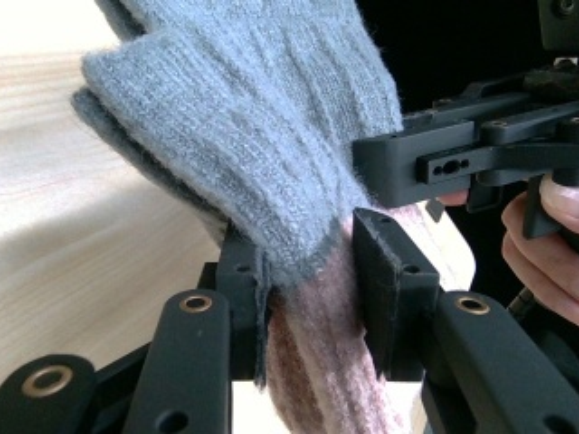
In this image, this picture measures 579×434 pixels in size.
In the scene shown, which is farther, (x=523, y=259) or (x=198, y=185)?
(x=523, y=259)

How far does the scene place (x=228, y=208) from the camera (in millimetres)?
91

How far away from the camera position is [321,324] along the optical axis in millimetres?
93

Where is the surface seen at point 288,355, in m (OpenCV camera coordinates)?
(0.000, 0.034, 0.097)

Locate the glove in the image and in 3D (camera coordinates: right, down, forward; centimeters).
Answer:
(254,136), at (-0.8, -1.9, 9.3)

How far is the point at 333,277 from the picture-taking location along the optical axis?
0.314ft

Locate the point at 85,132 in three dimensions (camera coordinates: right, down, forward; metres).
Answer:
(-0.106, -0.044, 0.200)

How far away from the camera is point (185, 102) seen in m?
0.089

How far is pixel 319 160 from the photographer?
10.0 centimetres

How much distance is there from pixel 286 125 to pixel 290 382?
64 millimetres

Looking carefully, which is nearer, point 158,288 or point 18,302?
point 18,302

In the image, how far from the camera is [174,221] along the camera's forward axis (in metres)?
0.214

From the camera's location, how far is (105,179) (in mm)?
197

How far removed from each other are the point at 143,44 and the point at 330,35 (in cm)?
5.9

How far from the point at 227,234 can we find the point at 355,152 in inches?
1.81

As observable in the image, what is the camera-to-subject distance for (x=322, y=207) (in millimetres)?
98

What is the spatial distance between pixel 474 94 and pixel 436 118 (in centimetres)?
3.8

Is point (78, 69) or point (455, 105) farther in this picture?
point (78, 69)
